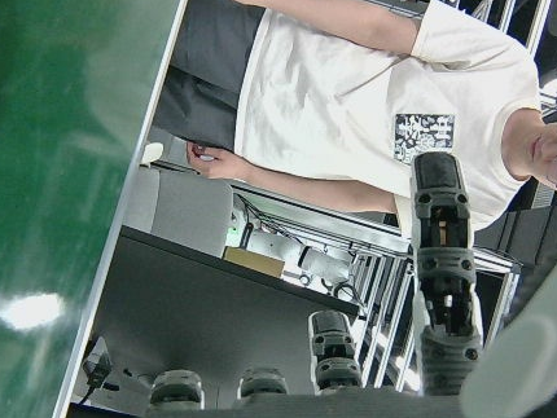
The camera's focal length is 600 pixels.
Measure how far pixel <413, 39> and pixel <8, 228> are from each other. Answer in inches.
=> Approx. 48.0 in.
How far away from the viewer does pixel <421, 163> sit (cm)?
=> Approx. 20.0 cm.
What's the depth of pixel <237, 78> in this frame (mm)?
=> Approx. 1392 mm.
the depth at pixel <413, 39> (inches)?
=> Approx. 49.4 in.
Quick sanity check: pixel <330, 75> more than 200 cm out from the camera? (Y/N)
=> N.
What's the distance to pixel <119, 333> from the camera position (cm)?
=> Approx. 59.0 cm.
